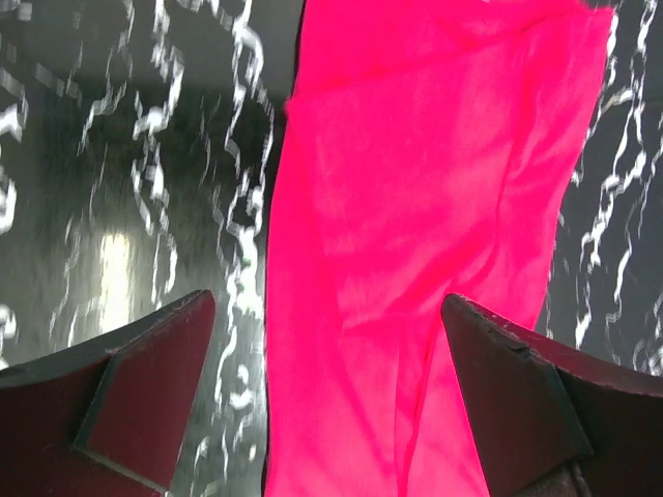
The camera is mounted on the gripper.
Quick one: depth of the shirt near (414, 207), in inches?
Approximately 12.1 inches.
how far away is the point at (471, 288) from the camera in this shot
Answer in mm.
Approximately 333 millimetres.
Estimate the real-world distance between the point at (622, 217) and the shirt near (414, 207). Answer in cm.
Approximately 22.0 centimetres.
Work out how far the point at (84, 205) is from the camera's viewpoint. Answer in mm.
Approximately 255 millimetres.
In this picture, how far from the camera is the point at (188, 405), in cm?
Approximately 12.6 centimetres.
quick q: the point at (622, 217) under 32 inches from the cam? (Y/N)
Y.
